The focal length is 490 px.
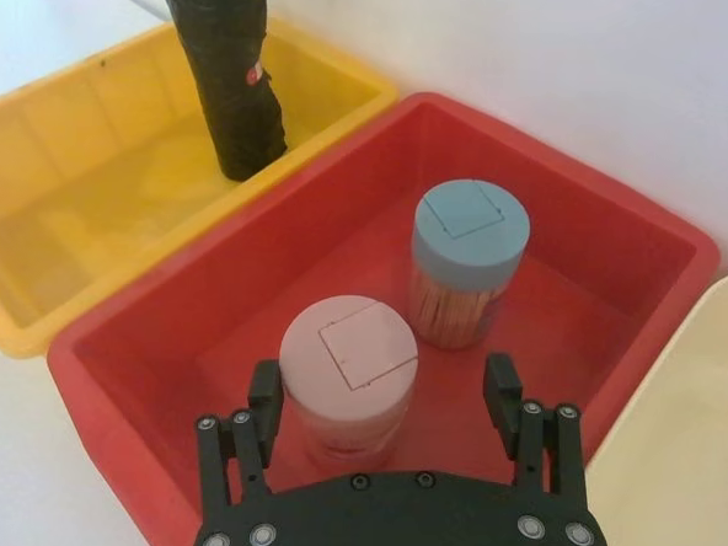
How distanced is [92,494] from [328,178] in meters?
0.19

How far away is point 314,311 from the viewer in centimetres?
17.9

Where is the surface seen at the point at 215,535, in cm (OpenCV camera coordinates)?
(-3.2, 5.6, 10.3)

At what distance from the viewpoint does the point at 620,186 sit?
244mm

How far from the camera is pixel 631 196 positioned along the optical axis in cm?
23.9

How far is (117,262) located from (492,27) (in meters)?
0.26

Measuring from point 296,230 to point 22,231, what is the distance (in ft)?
0.63

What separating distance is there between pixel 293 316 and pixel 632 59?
0.691ft

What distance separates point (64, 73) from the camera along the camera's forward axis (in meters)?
0.29

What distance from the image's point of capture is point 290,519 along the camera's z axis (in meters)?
0.10

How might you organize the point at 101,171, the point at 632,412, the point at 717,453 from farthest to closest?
the point at 101,171
the point at 717,453
the point at 632,412

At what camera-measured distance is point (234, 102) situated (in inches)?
11.18

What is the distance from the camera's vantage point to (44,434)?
0.24 meters

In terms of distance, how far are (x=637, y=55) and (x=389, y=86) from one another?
0.436 feet

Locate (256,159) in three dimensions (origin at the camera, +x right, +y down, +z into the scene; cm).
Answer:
(-7.1, -7.5, 31.6)

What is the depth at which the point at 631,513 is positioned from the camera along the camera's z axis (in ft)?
0.70

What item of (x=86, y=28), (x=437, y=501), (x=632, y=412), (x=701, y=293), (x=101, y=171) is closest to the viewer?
(x=437, y=501)

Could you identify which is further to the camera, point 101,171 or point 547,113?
point 101,171

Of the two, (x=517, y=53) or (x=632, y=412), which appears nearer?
(x=632, y=412)

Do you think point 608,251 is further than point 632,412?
Yes

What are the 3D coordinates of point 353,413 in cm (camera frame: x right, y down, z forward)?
(-0.3, 4.6, 15.7)

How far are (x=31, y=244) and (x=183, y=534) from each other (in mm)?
239

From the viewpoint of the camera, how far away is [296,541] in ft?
0.33
